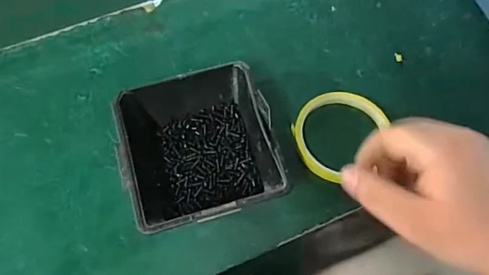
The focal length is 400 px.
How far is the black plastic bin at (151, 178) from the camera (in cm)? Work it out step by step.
Endpoints: (117, 163), (270, 125)
True size ~ 13.5 cm
Size in the image = sqrt((270 - 117)**2 + (163 - 125)**2) = 158 px
Depth = focal length * true size / size in the image = 400 * 13.5 / 158 = 34.2 cm
